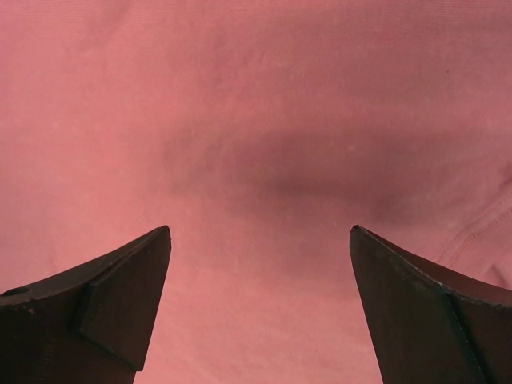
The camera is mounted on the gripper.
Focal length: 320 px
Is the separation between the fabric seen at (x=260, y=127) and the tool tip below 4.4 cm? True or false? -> false
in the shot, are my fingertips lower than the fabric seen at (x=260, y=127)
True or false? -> true
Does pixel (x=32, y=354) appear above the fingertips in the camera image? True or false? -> false
